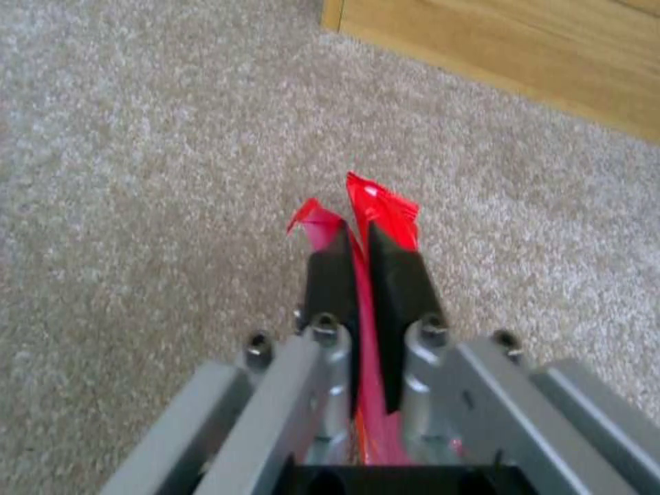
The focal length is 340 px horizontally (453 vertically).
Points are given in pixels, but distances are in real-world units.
Measured point to point, the spot at pixel (555, 70) and the spot at pixel (590, 268) are 0.138 m apart.
Measured point to point, the spot at pixel (164, 44) and the spot at pixel (258, 21) are 0.074 m apart.
Measured point to point, the spot at pixel (376, 267) and the spot at pixel (542, 201) are 0.192 m apart.
